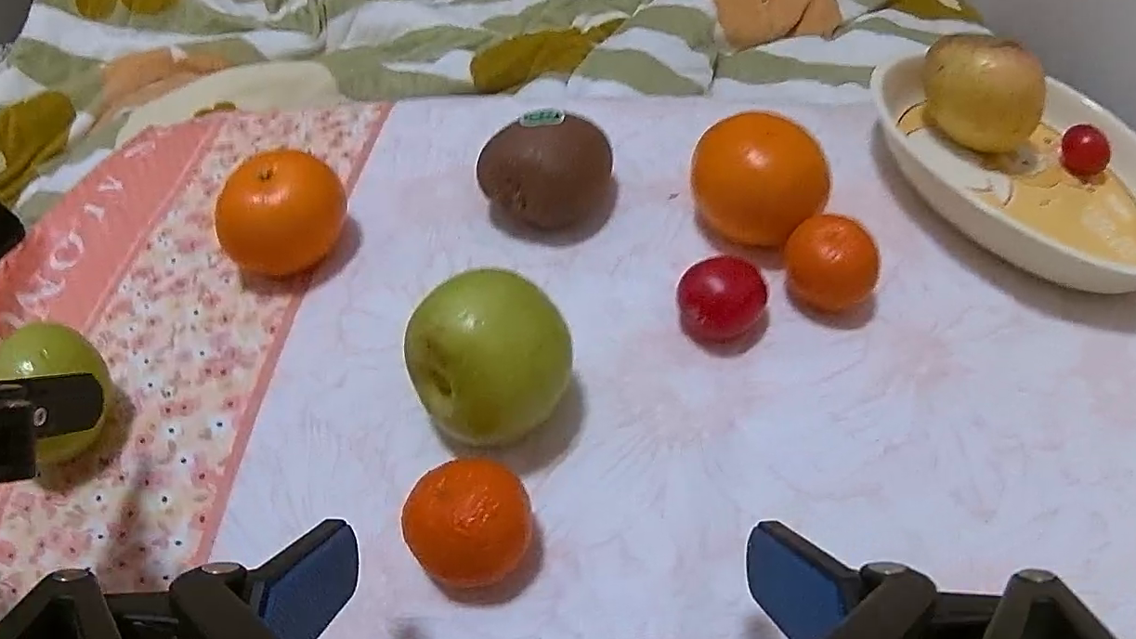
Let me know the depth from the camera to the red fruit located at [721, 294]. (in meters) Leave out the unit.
0.234

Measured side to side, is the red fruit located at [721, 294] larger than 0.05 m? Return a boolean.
false

